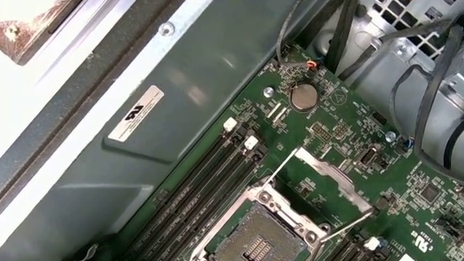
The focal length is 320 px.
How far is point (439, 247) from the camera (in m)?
0.25
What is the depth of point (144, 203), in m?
0.25
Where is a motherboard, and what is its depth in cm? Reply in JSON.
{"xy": [301, 181], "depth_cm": 25.0}
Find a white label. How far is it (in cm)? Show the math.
Location: (140, 109)
Edge pixels: (115, 139), (158, 89)
Apparent size = √((158 - 115)² + (139 - 89)²) = 66 px
Physical size ≈ 3.0 cm
Depth = focal length × physical size / apparent size = 320 × 3.0 / 66 = 14.5 cm
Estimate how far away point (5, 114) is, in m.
0.28
